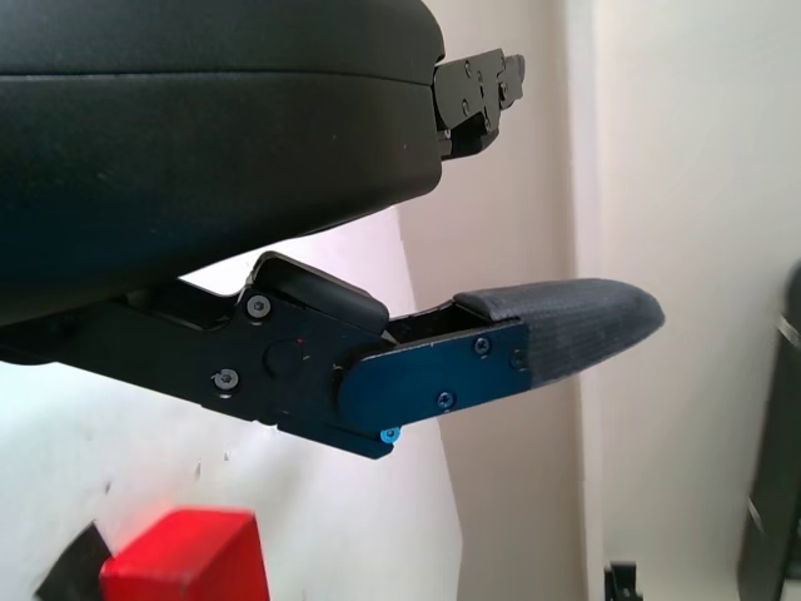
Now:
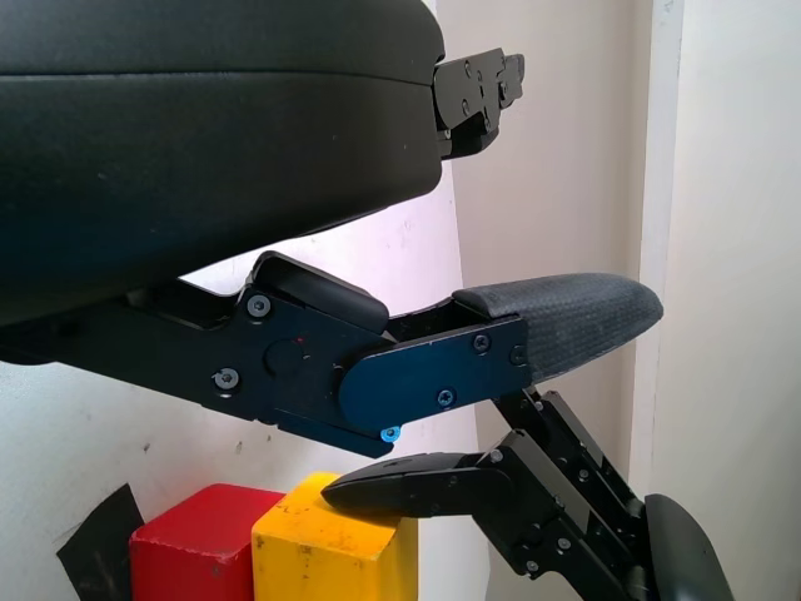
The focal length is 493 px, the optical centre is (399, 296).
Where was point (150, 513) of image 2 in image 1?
[117, 546]
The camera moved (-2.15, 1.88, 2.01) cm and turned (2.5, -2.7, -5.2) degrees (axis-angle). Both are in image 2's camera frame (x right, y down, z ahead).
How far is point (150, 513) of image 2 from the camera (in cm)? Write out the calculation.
In image 1: (117, 546)
Lens distortion: small
Without the rotation = (117, 546) rotated by (-2.5, 2.7, 5.2) degrees = (119, 541)
Disparity in x = 119 - 150 = -31 px
Pixels from centre = 119 - 399 = -280 px
Depth = (focal length × move right - pixels from centre × move ahead) / disparity = (493 × (-2.15) - (-280) × 2.01) / (-31) = (-1059.95 - (-562.8)) / (-31) = -497.15 / (-31) = 16.0 cm
